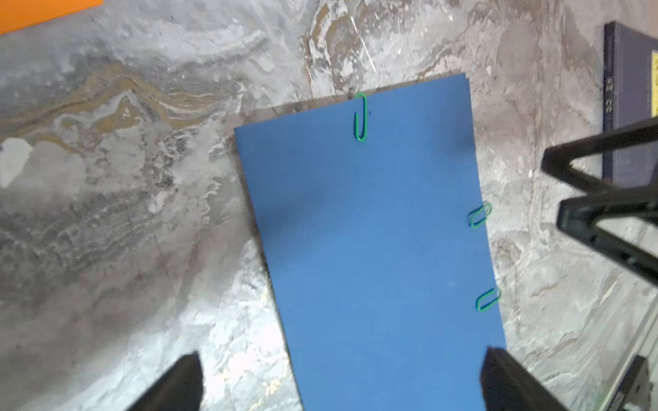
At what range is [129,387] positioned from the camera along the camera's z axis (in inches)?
4.58

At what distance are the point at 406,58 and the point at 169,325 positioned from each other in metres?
0.155

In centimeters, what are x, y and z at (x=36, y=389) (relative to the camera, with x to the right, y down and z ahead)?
(-8.3, 4.8, 10.4)

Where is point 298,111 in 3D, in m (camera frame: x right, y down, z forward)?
(-0.013, -0.038, 0.140)

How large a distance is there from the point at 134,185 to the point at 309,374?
101 millimetres

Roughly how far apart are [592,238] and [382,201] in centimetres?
9.4

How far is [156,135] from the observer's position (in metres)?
0.113

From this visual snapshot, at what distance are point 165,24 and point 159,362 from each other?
0.351ft

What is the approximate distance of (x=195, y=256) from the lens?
4.85 inches

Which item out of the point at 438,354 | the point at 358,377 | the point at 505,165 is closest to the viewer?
the point at 358,377

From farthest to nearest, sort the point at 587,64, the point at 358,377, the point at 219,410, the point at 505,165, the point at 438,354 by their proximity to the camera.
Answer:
the point at 587,64 > the point at 505,165 > the point at 438,354 > the point at 358,377 > the point at 219,410

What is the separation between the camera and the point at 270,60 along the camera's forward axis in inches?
5.18

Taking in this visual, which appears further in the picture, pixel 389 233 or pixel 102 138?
pixel 389 233

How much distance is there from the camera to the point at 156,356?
0.120 m

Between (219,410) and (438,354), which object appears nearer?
(219,410)

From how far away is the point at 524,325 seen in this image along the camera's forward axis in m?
0.253

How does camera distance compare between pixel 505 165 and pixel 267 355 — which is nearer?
pixel 267 355

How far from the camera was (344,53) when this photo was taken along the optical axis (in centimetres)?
15.0

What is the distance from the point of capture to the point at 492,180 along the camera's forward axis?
0.719ft

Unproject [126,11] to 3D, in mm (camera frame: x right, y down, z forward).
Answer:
(-64, -58, 105)

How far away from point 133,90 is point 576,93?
337mm

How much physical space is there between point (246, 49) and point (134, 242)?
75 millimetres

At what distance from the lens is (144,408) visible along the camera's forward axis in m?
0.078
